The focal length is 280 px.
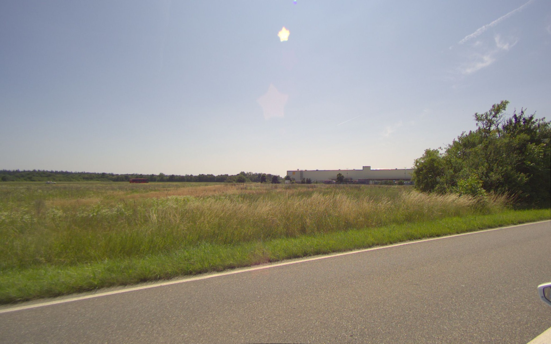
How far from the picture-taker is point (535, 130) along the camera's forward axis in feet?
59.9

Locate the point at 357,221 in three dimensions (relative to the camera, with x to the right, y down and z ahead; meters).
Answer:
(2.77, 1.58, 9.81)

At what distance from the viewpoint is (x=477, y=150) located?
61.0 ft

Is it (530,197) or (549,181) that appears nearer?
(530,197)

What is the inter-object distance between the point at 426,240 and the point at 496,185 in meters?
12.6

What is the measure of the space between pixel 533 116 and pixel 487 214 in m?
13.8

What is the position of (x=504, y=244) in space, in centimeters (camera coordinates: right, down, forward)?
(544, 162, 679)

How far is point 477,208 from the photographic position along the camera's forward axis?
13790 mm

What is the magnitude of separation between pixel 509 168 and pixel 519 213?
5854mm

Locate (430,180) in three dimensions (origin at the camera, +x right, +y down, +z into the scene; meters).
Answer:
(13.18, 0.53, 24.40)

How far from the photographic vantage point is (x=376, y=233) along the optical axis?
7435mm

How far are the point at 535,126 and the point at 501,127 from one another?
200 centimetres

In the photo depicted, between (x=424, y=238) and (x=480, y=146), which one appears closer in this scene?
(x=424, y=238)

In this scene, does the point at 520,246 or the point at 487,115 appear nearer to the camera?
the point at 520,246

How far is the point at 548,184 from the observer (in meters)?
19.9

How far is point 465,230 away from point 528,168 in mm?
14380

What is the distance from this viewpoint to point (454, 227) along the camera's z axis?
346 inches

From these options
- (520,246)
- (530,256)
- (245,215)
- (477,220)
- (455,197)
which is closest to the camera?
(530,256)

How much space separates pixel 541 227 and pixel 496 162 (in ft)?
31.9

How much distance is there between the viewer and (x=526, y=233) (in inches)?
319

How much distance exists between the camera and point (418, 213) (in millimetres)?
11328

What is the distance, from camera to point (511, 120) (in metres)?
20.1

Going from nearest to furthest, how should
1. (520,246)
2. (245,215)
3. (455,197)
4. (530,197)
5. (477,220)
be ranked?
(520,246), (245,215), (477,220), (455,197), (530,197)
